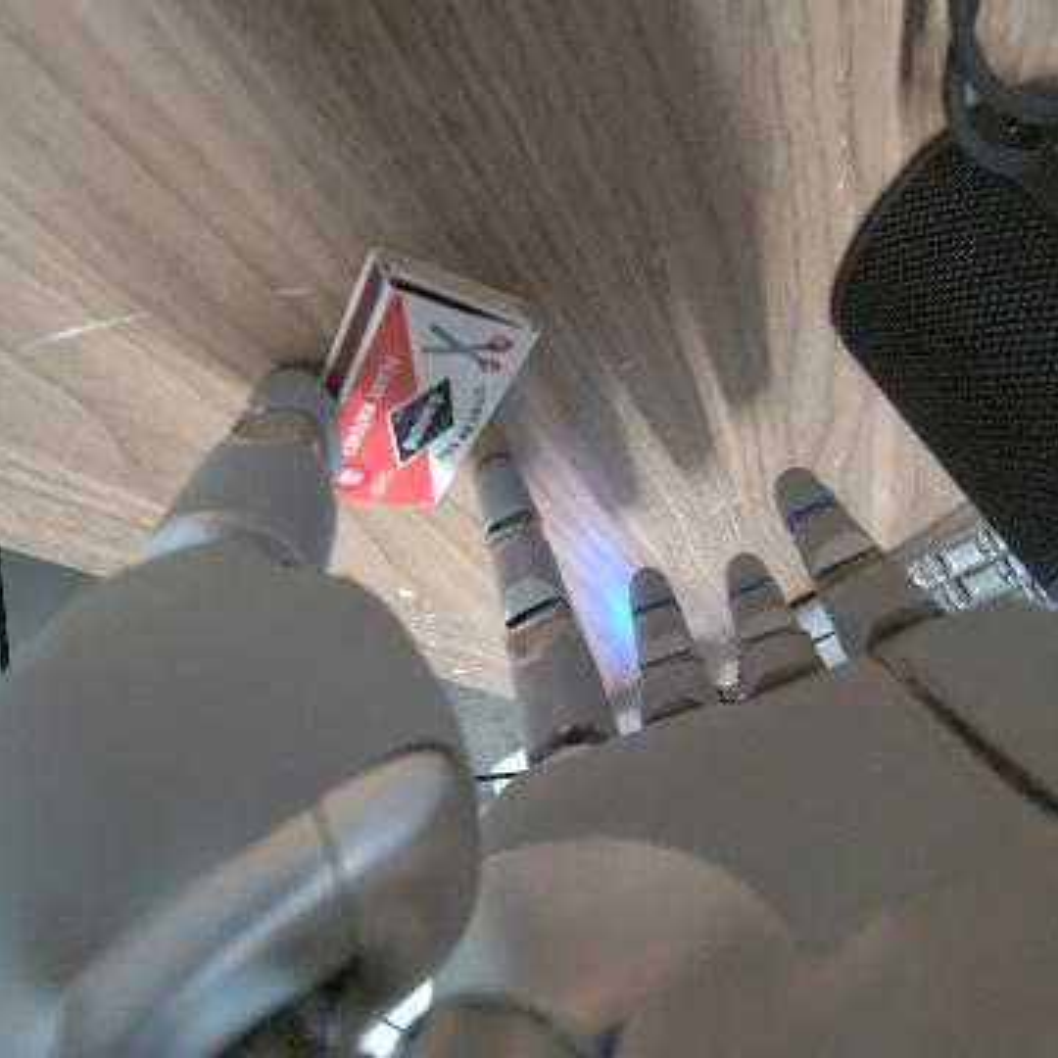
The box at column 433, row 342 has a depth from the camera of 5.0 inches.
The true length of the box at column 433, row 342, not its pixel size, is 1.8 inches.
